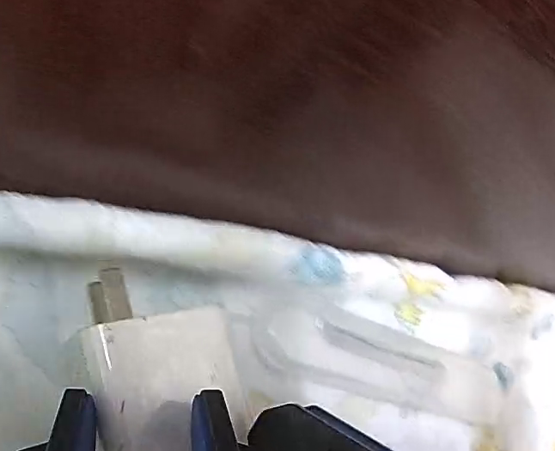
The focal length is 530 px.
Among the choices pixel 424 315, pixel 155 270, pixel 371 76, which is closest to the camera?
pixel 371 76

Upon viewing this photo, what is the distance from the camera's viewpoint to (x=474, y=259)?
9.51 inches

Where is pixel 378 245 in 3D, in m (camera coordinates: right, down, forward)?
(0.040, 0.007, 0.208)

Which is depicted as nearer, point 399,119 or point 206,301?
point 399,119

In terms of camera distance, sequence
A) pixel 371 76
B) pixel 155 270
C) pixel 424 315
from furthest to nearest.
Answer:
pixel 424 315
pixel 155 270
pixel 371 76

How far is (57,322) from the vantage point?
140 mm

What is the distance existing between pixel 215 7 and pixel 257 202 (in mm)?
78

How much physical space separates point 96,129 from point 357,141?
67 millimetres

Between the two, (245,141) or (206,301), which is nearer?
(245,141)

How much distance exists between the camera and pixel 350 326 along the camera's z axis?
0.203 meters

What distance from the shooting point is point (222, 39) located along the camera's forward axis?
9.8 cm

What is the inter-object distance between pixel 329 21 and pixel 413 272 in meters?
0.138

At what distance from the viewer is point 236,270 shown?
6.67 inches

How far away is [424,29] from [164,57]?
5.4 centimetres

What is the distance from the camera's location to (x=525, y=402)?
25.7cm

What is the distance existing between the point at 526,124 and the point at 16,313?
157 millimetres

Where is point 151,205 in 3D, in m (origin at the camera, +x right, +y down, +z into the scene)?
(-0.037, -0.006, 0.152)

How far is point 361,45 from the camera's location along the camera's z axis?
0.347 ft

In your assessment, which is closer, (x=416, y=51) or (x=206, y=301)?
(x=416, y=51)

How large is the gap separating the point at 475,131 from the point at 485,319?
146 mm

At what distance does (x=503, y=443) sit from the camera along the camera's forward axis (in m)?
0.236

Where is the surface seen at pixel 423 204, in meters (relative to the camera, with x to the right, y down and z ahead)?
(0.051, -0.008, 0.180)

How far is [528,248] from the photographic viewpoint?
24.2 centimetres
